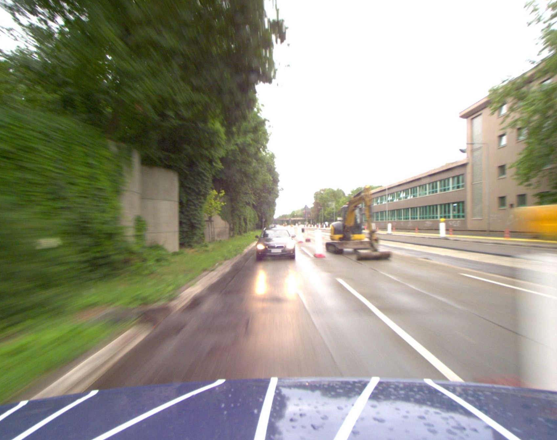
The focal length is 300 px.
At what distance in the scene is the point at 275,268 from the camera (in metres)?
11.4

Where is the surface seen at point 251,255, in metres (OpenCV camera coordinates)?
(-1.49, 1.97, 16.21)

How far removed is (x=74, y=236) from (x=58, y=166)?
5.90 feet

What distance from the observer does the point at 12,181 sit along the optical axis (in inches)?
271

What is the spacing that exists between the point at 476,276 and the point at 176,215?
12.7 metres

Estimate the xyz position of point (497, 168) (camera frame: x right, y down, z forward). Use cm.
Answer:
(2632, -612, 3670)

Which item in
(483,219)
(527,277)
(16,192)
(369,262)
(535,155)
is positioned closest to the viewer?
(16,192)

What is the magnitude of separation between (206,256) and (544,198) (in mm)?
31059

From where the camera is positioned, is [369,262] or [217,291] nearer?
[217,291]

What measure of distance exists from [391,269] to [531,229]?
102 feet

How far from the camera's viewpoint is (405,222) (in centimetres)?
6275

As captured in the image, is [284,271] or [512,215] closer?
[284,271]

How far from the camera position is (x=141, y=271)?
8.89 meters

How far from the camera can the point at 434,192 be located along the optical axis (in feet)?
175

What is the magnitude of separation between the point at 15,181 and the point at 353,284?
28.3ft

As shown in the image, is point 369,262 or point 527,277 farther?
point 369,262

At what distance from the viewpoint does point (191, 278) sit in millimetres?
8995

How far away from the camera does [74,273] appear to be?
6.70 meters

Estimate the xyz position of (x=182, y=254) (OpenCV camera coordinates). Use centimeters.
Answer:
(-467, 168, 1442)

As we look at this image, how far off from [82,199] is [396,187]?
6777cm

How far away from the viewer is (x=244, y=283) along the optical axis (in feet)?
28.4

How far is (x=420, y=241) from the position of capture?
70.0ft

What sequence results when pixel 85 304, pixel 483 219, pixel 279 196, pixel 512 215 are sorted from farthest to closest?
pixel 279 196
pixel 483 219
pixel 512 215
pixel 85 304
